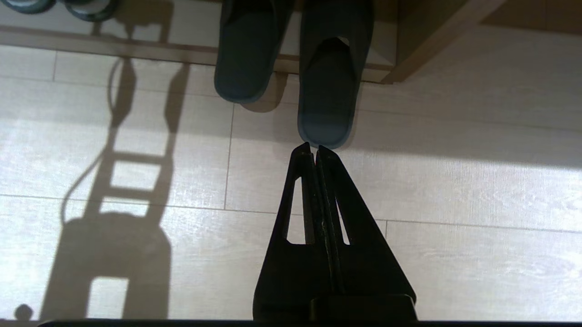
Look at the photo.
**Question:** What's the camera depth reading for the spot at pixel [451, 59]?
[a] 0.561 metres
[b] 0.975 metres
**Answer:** [a]

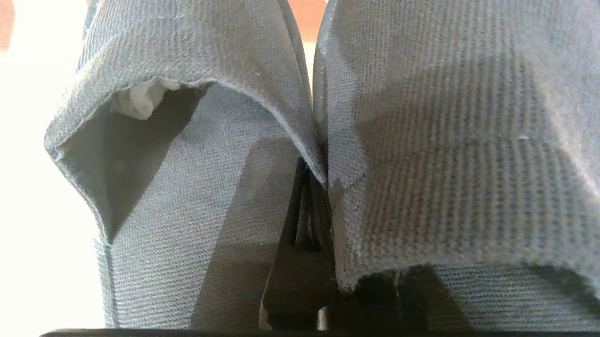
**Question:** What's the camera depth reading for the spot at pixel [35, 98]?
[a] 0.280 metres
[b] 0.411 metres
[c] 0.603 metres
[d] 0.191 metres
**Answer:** [a]

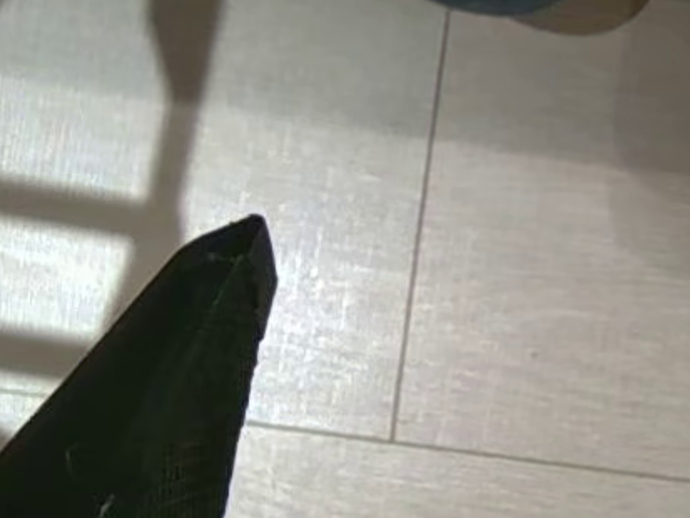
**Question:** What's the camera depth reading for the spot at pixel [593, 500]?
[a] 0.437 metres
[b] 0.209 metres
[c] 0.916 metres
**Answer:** [a]

